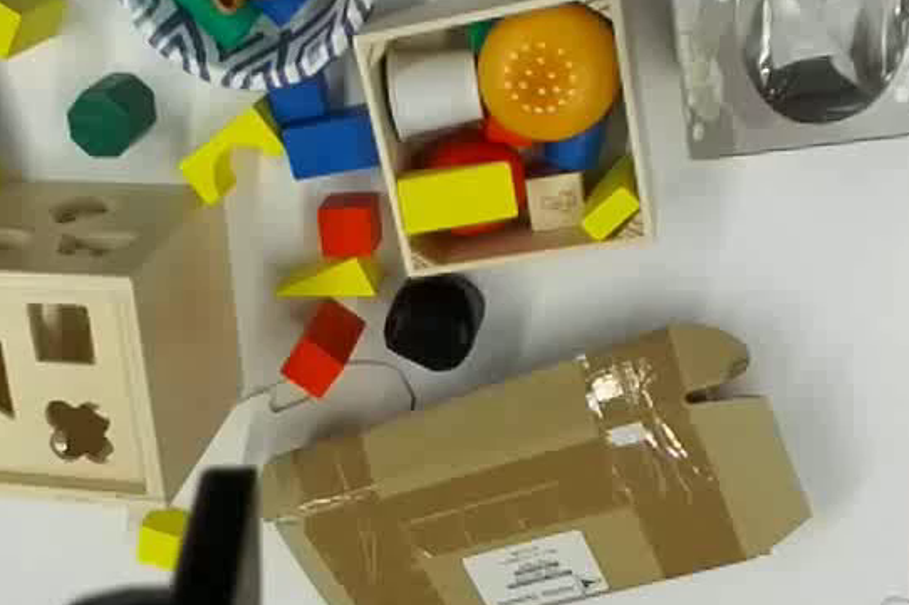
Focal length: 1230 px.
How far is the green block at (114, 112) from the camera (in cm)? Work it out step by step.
Actual size ≈ 5.4 cm
Endpoints: (80, 147), (144, 83)
Apparent size = sqrt((144 - 80)^2 + (147 - 83)^2) = 91 px
Depth = focal length * actual size / apparent size = 1230 * 5.4 / 91 = 73.0 cm
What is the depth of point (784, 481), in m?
0.710
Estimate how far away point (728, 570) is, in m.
0.787
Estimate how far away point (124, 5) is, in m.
0.666
